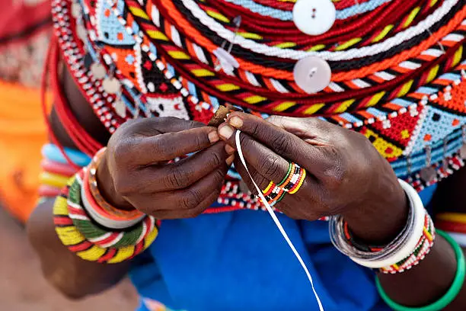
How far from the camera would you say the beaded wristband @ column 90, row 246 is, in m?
0.658 metres

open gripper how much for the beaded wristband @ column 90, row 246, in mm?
65 millimetres

